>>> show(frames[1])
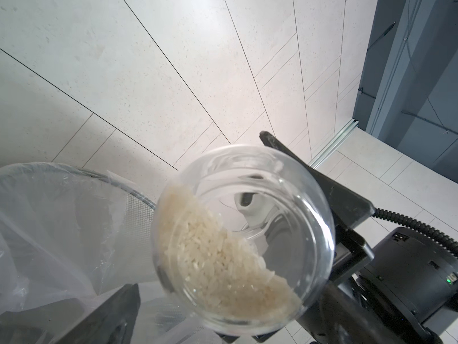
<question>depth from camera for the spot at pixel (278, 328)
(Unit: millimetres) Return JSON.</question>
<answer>{"result_mm": 81}</answer>
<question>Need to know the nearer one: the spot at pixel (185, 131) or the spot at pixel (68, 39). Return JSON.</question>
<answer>{"result": "spot at pixel (68, 39)"}</answer>
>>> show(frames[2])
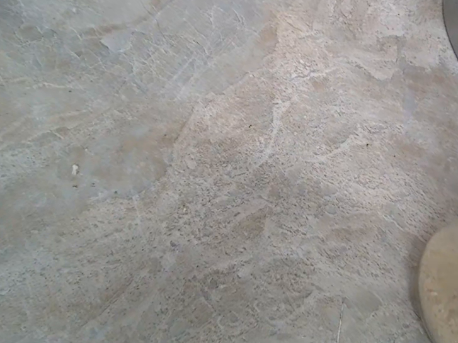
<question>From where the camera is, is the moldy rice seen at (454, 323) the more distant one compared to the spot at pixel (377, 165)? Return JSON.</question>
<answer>{"result": false}</answer>
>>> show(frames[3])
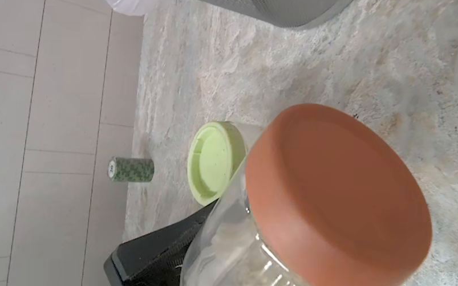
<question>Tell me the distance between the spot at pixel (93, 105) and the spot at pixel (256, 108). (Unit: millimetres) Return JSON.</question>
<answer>{"result_mm": 443}</answer>
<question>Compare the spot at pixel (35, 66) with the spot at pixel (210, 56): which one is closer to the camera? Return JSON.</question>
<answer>{"result": "spot at pixel (210, 56)"}</answer>
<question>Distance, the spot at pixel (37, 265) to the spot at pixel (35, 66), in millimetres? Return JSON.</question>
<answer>{"result_mm": 342}</answer>
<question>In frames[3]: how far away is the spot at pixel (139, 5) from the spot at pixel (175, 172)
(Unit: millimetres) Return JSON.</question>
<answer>{"result_mm": 374}</answer>
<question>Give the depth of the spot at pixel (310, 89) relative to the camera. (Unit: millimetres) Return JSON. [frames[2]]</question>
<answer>{"result_mm": 269}</answer>
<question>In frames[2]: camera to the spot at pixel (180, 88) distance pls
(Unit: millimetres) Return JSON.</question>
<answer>{"result_mm": 253}</answer>
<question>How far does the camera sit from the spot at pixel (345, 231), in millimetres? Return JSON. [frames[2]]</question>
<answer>{"result_mm": 237}</answer>
